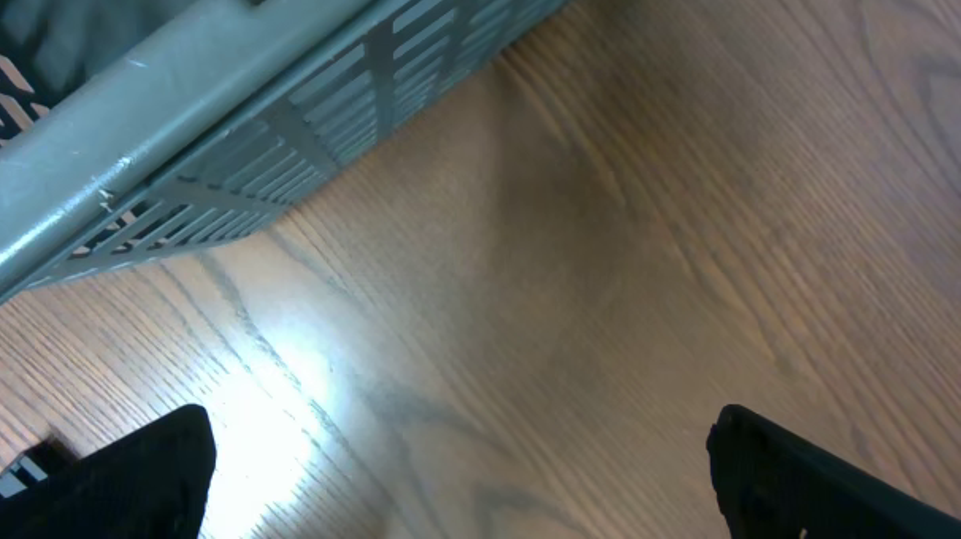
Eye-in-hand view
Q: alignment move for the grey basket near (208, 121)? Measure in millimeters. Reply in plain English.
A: Adjust 39mm left and 55mm up.
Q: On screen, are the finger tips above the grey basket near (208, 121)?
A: No.
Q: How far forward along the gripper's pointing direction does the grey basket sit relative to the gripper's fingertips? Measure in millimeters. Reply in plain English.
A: 12mm in the pointing direction.
